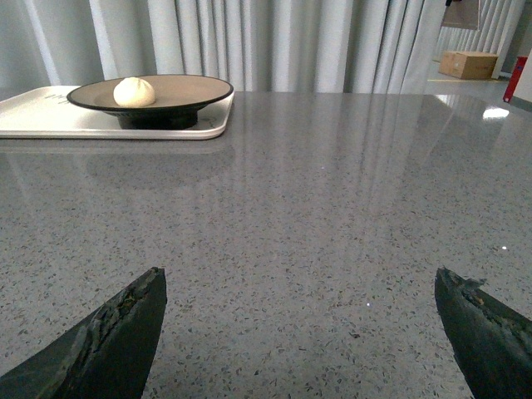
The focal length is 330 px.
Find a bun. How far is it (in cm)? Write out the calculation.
Location: (133, 92)
Edge pixels: (113, 92), (155, 92)
Span in pixels = 155 - 113 = 42 px
Real span: about 5.7 cm
Distance from the camera = focal length * real span / span in pixels = 330 * 5.7 / 42 = 44.8 cm
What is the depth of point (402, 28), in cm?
64.2
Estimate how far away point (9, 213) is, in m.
0.282
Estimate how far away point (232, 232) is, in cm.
26.3
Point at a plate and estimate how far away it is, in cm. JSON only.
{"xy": [196, 86], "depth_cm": 56.1}
